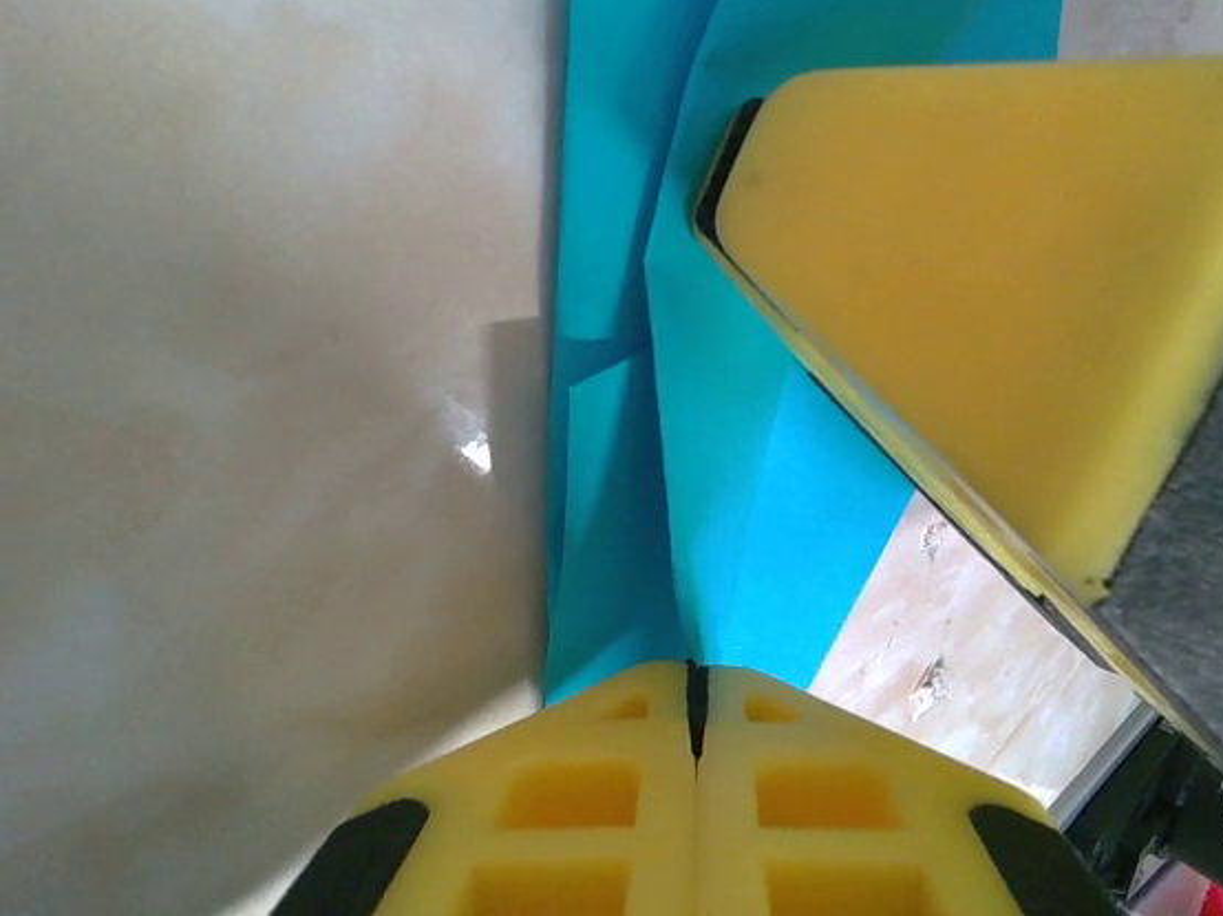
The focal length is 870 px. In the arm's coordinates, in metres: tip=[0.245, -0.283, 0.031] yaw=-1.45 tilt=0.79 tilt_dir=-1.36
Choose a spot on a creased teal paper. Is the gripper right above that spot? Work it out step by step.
Creased teal paper: at (729, 473)
Spot straight below the gripper: (616, 651)
Error right in the picture ≈ 0.015 m
Error up in the picture ≈ 0.019 m
Picture right, in the arm's axes = (cos(yaw), sin(yaw)) = (cos(-1.45), sin(-1.45)) = (0.121, -0.993)
Picture up, in the arm's axes = (-sin(yaw), cos(yaw)) = (0.993, 0.121)
Move = error right · picture right + error up · picture up = 0.015 · (0.121, -0.993) + 0.019 · (0.993, 0.121) = (0.021, -0.013) m
Target = tip + move = (0.245, -0.283) + (0.021, -0.013) = (0.266, -0.296) m
Length of the move = √(0.021² + (-0.013)²) = 0.025 m
Lined up (within 0.02 m)? 0.025 ≥ 0.02, so no
